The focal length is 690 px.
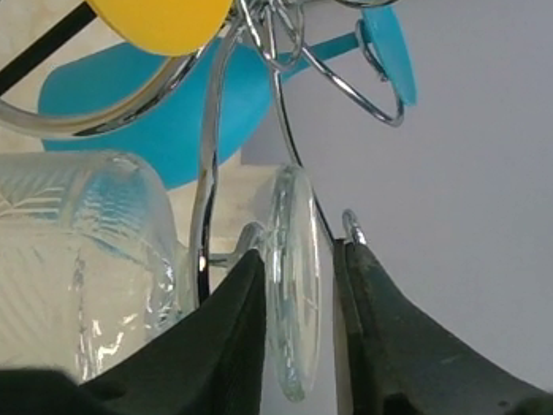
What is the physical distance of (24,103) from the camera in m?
0.543

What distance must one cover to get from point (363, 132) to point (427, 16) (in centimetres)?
18.0

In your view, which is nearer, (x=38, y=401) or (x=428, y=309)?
(x=38, y=401)

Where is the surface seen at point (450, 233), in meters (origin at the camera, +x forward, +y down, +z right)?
(0.870, 0.033, 0.223)

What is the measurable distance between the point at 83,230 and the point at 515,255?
2.475 feet

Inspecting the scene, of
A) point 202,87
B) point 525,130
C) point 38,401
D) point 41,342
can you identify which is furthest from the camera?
point 525,130

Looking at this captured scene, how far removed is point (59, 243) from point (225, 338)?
0.264ft

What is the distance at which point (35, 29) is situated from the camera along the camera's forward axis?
57.5 cm

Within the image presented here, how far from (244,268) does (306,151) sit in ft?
2.762

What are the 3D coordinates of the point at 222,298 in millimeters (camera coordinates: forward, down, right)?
(112, 15, -9)

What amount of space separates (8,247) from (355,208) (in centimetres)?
78.2

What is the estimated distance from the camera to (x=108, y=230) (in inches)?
6.43

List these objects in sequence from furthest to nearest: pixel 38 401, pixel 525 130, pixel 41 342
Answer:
1. pixel 525 130
2. pixel 41 342
3. pixel 38 401

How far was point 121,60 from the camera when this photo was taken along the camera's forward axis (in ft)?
1.118

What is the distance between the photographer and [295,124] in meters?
0.979

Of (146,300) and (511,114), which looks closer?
(146,300)

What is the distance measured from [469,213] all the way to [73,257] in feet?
2.498

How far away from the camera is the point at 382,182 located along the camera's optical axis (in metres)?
0.914

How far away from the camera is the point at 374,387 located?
0.255ft

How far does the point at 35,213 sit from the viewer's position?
6.53 inches

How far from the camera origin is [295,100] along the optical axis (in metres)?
0.983

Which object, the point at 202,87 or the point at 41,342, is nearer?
the point at 41,342

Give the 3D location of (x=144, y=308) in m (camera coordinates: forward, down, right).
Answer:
(0.165, 0.024, -0.031)
